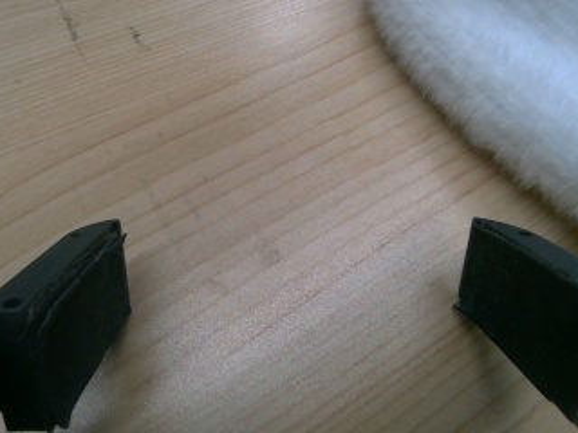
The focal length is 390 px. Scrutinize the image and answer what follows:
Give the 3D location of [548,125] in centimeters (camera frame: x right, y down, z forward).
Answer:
(7.8, -2.8, 12.6)

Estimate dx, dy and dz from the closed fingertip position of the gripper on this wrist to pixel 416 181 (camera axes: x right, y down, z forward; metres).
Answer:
(0.039, -0.018, 0.007)

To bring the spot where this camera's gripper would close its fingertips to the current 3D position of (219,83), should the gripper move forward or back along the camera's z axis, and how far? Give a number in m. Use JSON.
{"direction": "forward", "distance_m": 0.021}

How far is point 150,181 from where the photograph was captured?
11.5 cm

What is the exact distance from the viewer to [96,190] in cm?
11.2

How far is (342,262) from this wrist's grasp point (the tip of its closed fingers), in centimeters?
1.7

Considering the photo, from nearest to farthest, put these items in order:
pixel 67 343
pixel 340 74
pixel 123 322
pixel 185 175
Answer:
pixel 67 343
pixel 123 322
pixel 185 175
pixel 340 74

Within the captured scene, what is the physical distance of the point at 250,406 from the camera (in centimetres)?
8.9

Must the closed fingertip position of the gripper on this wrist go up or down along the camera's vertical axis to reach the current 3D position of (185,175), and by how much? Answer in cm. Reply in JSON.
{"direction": "up", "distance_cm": 2.0}

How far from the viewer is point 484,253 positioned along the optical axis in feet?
0.28

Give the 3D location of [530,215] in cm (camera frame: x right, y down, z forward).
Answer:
(6.8, 0.0, 11.8)

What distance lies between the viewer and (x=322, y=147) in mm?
125

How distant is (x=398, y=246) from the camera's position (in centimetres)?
11.1

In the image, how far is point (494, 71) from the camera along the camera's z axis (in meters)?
0.14

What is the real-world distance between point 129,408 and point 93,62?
11.7cm

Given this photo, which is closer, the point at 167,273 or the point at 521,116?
the point at 167,273

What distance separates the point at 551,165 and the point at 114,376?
0.440ft

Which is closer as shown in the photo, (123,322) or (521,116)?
(123,322)

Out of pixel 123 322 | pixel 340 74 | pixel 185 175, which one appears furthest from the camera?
pixel 340 74

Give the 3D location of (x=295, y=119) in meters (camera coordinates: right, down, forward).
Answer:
(0.002, -0.032, 0.129)

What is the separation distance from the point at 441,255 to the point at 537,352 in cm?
3.9

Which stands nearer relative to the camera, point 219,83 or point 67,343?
point 67,343

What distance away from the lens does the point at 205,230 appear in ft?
0.36

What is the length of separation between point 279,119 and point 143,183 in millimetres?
48

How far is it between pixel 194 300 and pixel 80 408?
0.04 meters

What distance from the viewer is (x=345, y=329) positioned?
0.10m
